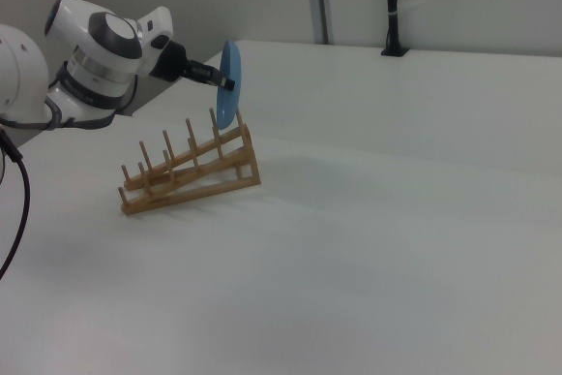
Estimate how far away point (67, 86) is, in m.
0.931
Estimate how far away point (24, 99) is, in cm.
72.6
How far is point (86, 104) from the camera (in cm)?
93.5
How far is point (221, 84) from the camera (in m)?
1.173
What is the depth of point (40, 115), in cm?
81.7
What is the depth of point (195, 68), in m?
1.097
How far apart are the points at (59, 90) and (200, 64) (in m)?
0.280
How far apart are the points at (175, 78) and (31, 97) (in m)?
0.377
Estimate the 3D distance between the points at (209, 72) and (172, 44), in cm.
8.3
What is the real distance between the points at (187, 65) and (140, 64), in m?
0.089
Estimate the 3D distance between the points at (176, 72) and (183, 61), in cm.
2.3
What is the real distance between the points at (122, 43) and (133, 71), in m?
0.052
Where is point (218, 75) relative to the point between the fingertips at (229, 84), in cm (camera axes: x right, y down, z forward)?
-1.4, -1.0, -5.9
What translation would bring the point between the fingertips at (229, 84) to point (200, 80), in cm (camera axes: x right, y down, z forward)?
-4.7, 0.2, -6.4
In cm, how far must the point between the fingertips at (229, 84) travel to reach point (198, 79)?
8.4
